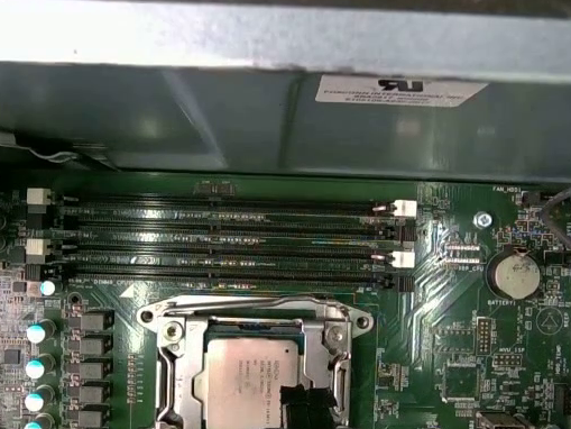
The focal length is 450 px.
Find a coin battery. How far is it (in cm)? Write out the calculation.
Location: (514, 276)
Opposite edges: (486, 266), (541, 280)
Size in the image = √((541 − 486)² + (280 − 266)²) = 57 px
Physical size ≈ 2.4 cm
Depth = focal length × physical size / size in the image = 450 × 2.4 / 57 = 18.9 cm
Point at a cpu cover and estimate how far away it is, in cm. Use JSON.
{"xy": [163, 376], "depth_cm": 18.8}
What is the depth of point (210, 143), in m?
0.143
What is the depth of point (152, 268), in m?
0.192
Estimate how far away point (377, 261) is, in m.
0.191
